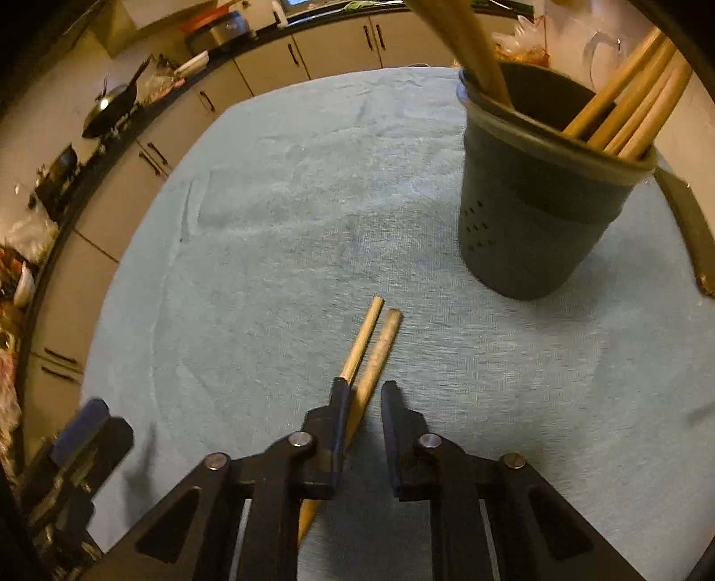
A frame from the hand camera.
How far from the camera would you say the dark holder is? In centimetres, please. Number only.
7.5
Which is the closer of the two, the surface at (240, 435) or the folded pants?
No folded pants in view.
